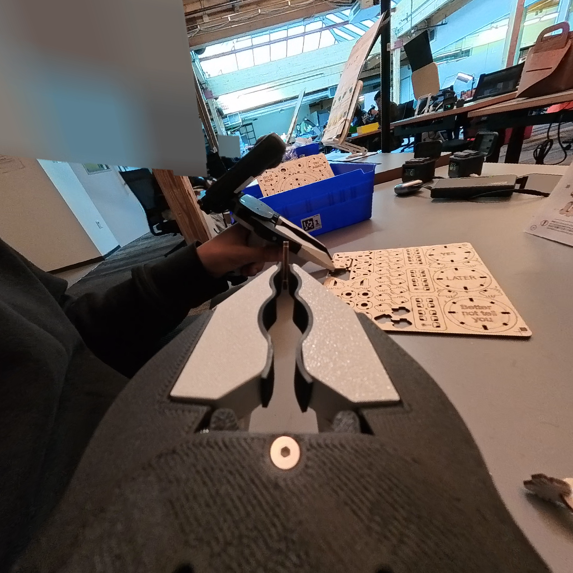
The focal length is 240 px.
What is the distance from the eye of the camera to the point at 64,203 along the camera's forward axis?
10.344 ft

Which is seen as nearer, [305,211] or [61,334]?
[61,334]

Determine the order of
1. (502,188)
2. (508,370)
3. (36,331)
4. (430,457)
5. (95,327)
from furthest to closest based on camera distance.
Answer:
1. (502,188)
2. (95,327)
3. (36,331)
4. (508,370)
5. (430,457)

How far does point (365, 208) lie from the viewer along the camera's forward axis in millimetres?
489

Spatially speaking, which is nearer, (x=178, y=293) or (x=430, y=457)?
(x=430, y=457)

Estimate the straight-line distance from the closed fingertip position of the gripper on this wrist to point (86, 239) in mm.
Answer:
4370

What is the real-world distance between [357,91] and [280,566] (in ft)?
4.286

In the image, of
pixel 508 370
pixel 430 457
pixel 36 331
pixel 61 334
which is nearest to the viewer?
pixel 430 457

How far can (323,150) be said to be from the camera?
3.579 metres

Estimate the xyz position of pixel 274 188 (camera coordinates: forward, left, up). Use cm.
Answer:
(58.7, 3.0, 24.0)

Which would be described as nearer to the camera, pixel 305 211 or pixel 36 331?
pixel 36 331

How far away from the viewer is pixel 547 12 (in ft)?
14.456

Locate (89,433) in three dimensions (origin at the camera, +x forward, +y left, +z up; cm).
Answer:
(20.2, 16.6, -12.4)

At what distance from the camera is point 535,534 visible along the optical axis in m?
0.111

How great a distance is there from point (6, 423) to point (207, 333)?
7.31 inches

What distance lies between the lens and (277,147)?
26.9 cm

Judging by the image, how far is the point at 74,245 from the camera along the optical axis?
3.389m

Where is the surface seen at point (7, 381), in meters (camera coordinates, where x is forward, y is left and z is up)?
(0.170, 0.198, -0.067)

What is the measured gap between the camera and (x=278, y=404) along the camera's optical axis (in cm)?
19.6

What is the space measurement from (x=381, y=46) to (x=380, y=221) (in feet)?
4.580

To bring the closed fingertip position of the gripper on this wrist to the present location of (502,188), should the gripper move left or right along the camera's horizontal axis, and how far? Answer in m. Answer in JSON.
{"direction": "right", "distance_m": 0.386}

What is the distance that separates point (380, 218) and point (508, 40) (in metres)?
7.264

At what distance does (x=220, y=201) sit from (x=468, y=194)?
1.542ft

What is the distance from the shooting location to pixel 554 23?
442.9 centimetres

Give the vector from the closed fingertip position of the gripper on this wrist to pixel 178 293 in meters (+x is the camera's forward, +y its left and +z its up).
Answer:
(0.191, 0.155, -0.024)

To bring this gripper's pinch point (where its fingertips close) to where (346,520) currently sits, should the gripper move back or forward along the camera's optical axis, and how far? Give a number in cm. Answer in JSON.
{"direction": "back", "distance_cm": 11.1}

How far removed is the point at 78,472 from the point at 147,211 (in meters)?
2.789
